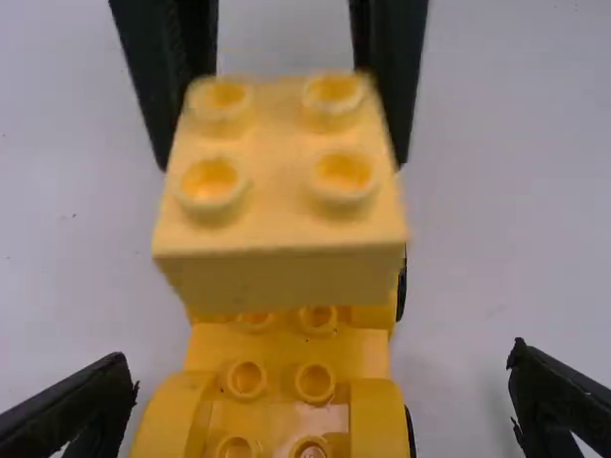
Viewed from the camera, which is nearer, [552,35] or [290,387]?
[290,387]

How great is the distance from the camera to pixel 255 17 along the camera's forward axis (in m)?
0.22

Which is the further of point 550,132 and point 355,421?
point 550,132

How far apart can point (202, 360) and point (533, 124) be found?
16.0 centimetres

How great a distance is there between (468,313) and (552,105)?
111mm

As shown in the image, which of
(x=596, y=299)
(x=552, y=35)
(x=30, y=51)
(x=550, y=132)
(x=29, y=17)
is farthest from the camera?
(x=29, y=17)

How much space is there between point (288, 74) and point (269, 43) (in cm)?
3.0

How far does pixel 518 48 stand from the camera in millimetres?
191

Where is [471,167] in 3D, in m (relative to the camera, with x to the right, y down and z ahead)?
(0.066, -0.024, 0.151)

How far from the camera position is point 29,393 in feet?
0.38

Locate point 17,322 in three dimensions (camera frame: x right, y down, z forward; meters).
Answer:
(-0.095, 0.031, 0.129)

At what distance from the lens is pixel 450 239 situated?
0.439 feet

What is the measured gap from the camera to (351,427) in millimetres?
75

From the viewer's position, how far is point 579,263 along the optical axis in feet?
0.41

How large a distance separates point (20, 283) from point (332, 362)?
0.382 ft

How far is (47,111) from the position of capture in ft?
0.62

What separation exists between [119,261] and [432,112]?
0.464ft

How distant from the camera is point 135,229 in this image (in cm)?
14.6

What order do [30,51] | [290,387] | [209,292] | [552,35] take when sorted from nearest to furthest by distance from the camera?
[209,292] → [290,387] → [552,35] → [30,51]

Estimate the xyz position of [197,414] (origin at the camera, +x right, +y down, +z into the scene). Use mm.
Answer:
(-23, 39, 81)

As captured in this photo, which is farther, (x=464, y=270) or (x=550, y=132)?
(x=550, y=132)

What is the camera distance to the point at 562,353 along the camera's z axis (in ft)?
0.36
